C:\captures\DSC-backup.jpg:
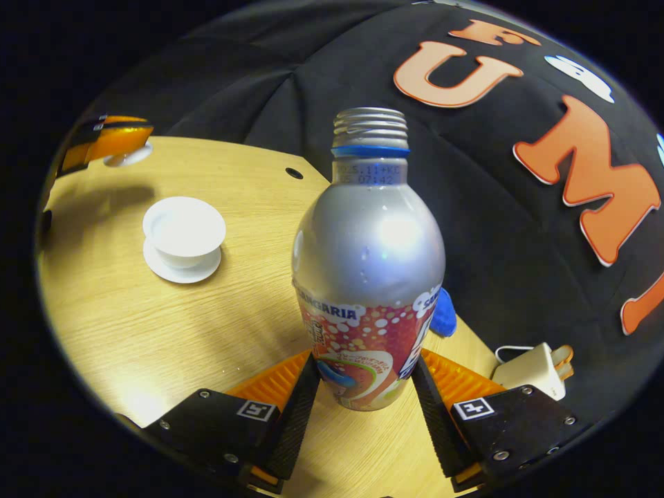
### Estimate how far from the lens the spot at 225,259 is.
28.1 centimeters.

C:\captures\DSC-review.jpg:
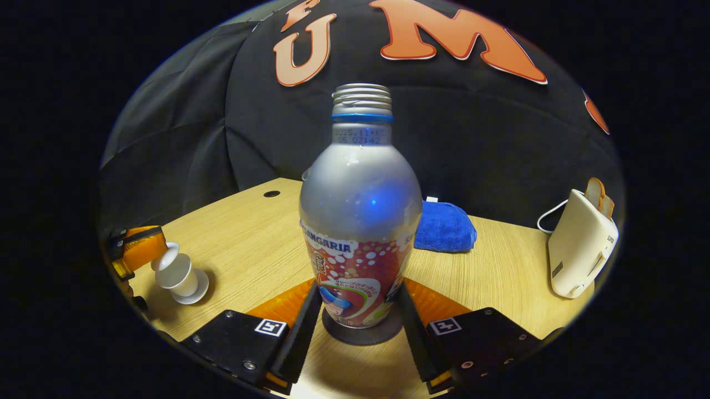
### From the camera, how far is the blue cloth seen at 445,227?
30.9 centimeters.

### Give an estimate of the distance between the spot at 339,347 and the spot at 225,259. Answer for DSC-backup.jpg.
24.4 centimeters.

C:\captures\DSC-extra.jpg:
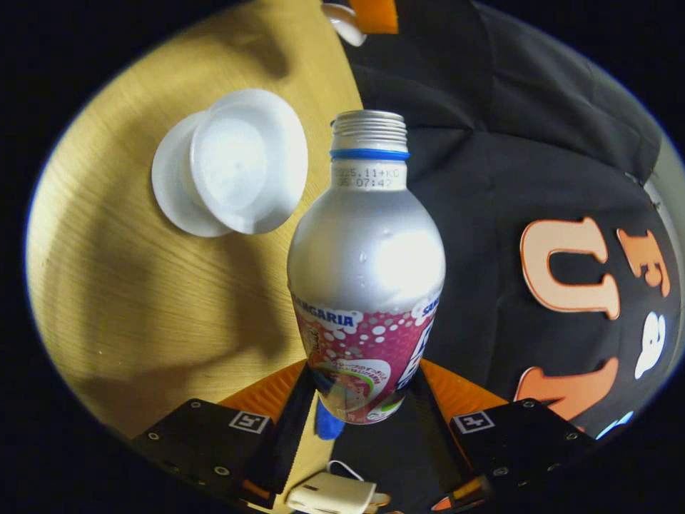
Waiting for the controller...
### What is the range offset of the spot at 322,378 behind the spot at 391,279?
3.4 centimeters.

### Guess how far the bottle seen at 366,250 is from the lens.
6.9 centimeters.

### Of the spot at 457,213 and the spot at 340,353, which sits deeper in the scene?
The spot at 457,213.

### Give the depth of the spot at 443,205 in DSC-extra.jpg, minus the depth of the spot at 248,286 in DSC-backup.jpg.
32.9 centimeters.

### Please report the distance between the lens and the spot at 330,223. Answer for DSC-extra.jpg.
7.5 centimeters.

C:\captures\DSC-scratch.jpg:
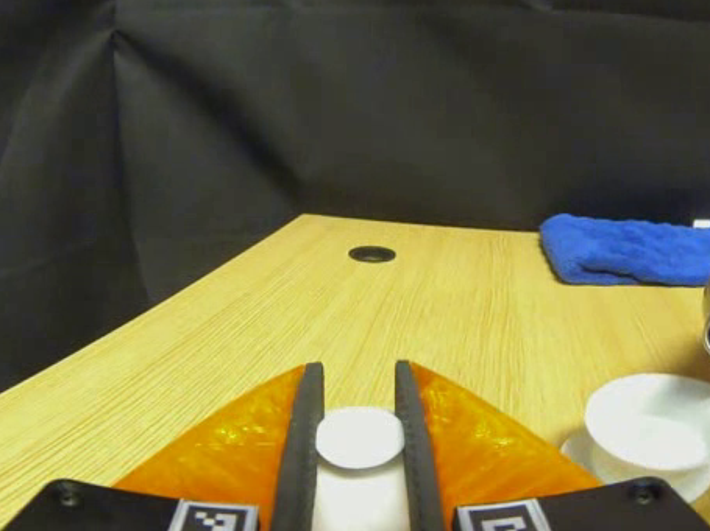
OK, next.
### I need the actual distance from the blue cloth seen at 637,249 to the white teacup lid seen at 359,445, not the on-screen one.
51.9 centimeters.

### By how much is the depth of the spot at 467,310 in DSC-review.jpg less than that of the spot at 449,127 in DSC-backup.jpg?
33.9 centimeters.

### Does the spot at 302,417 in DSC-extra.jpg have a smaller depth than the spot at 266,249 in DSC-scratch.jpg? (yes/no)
Yes.

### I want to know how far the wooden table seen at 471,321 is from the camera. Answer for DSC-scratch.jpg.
43.9 centimeters.

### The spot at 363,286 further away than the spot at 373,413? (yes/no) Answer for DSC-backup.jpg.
No.

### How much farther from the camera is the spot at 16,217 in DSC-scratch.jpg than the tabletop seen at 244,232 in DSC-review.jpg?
13.4 centimeters.

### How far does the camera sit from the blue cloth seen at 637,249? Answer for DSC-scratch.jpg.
51.4 centimeters.

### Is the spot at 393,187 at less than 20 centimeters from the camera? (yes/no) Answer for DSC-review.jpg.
Yes.

